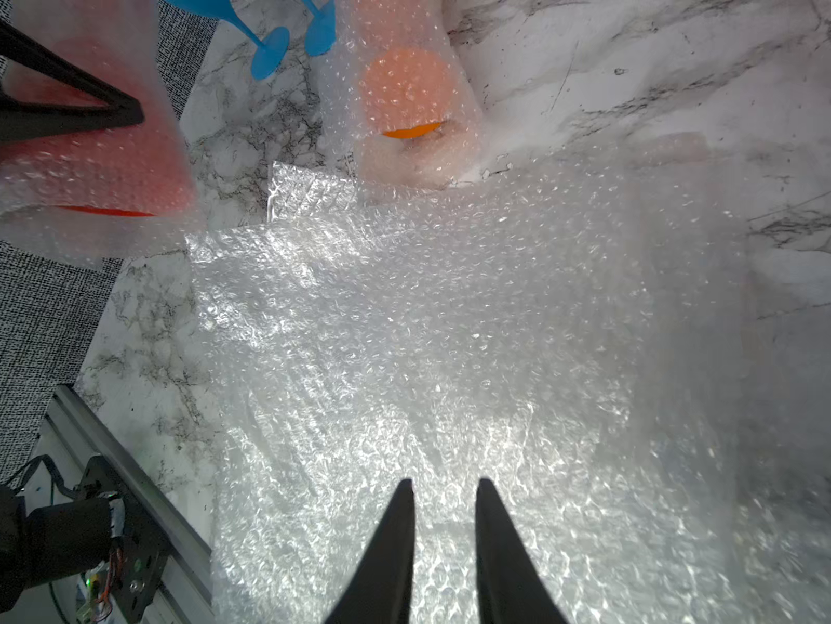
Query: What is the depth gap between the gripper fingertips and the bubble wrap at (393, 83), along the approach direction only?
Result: Looks like 214 millimetres.
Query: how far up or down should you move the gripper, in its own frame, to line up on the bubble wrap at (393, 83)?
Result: It's 106 millimetres up in the gripper's frame.
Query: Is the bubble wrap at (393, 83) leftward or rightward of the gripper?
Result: Pretty sure it's left.
